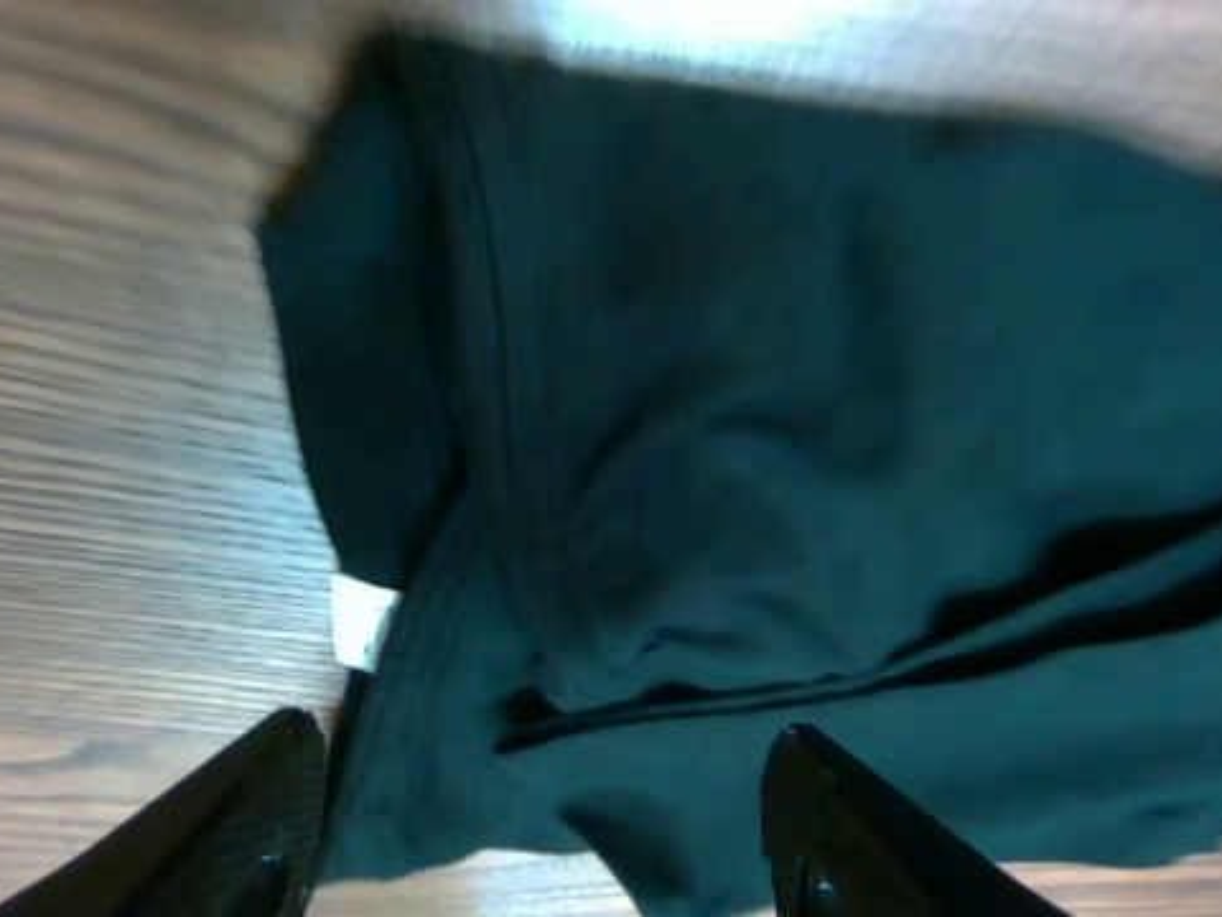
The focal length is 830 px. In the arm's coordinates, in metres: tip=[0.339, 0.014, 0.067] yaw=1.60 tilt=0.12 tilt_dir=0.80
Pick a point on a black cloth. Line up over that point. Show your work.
Black cloth: at (828, 408)
Going straight down, the gripper lands at: (514, 442)
Offset right in the image ≈ 0.061 m
Offset up in the image ≈ 0.005 m
Image right, in the arm's axes = (cos(yaw), sin(yaw)) = (cos(1.60), sin(1.60)) = (-0.029, 1.000)
Image up, in the arm's axes = (-sin(yaw), cos(yaw)) = (-1.000, -0.029)
Move = offset right × image right + offset up × image up = 0.061 × (-0.029, 1.000) + 0.005 × (-1.000, -0.029) = (-0.007, 0.061) m
Goal = tip + move = (0.339, 0.014) + (-0.007, 0.061) = (0.332, 0.075) m
Length of the move = √((-0.007)² + 0.061²) = 0.061 m
Lined up before moving (within 0.02 m)? 0.061 ≥ 0.02, so no
